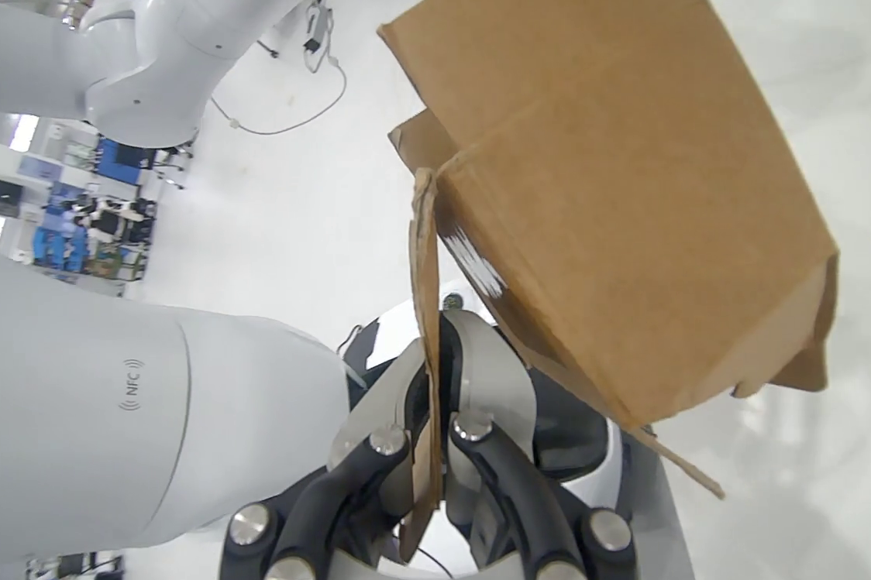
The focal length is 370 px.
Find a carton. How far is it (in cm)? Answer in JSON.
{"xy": [617, 192], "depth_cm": 7.9}
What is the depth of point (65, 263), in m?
4.024
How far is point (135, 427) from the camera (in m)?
0.258
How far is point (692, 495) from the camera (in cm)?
23.3
